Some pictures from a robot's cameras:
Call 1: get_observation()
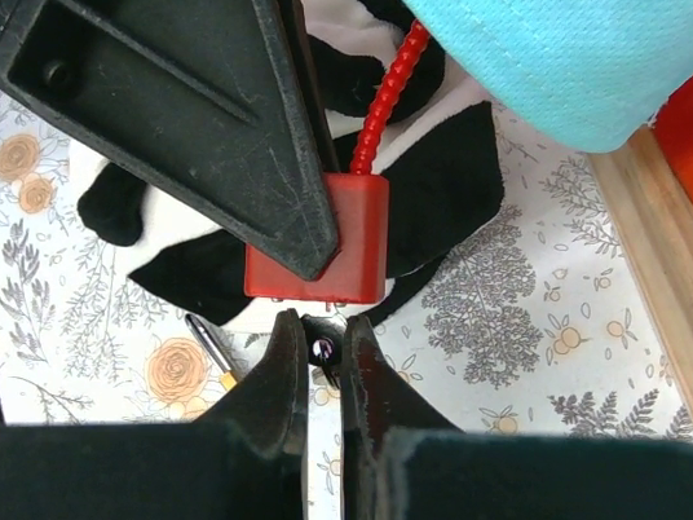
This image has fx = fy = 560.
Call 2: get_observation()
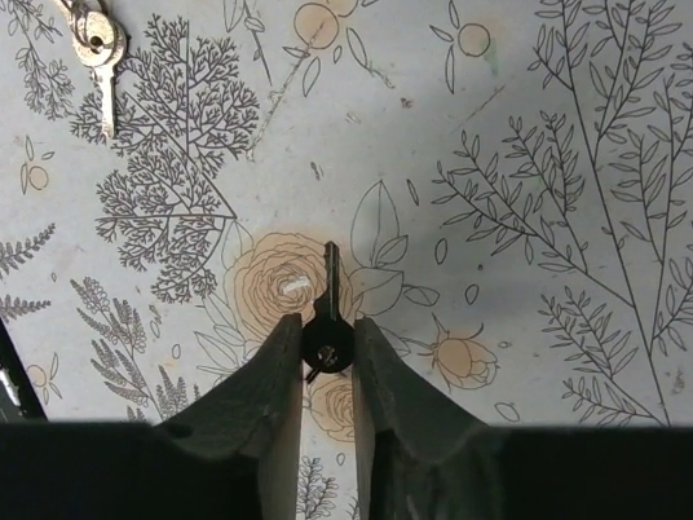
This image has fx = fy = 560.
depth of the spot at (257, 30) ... 0.153 metres
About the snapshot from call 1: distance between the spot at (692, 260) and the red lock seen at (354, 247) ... 0.205 metres
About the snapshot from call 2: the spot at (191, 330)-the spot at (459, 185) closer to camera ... the spot at (459, 185)
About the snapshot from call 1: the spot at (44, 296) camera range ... 0.365 metres
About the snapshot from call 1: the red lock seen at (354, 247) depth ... 0.130 metres
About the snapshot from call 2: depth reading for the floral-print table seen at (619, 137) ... 0.145 metres
